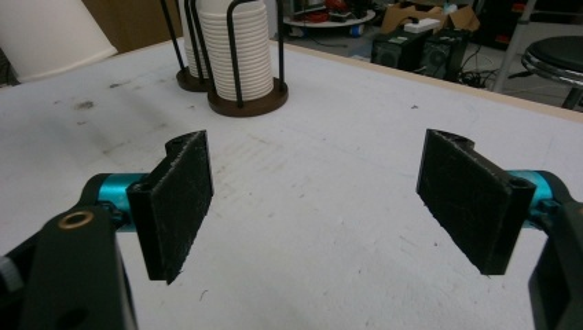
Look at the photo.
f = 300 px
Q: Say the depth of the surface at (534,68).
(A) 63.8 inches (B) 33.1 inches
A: (B) 33.1 inches
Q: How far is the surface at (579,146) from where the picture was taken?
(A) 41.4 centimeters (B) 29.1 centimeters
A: (B) 29.1 centimeters
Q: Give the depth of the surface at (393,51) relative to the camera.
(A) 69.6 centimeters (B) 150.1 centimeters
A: (B) 150.1 centimeters
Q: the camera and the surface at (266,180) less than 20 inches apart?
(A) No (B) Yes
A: (B) Yes
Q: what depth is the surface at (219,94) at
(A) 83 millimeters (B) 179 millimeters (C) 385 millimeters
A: (C) 385 millimeters
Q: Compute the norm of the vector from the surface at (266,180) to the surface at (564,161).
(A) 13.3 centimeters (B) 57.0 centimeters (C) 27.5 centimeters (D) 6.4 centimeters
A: (C) 27.5 centimeters
